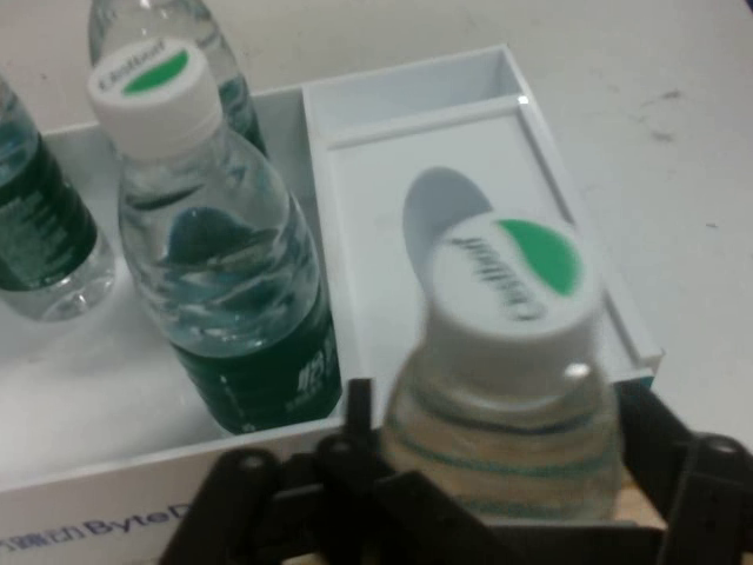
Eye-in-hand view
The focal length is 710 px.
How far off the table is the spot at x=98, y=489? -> 6.6 centimetres
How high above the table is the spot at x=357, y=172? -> 7.7 centimetres
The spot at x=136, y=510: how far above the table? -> 4.6 centimetres
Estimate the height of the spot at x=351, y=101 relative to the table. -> 7.0 centimetres
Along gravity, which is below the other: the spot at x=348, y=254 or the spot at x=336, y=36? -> the spot at x=336, y=36
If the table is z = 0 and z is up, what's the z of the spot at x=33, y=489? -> 7.5 centimetres
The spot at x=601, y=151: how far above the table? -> 0.0 centimetres
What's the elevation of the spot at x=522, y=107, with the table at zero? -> 8.1 centimetres
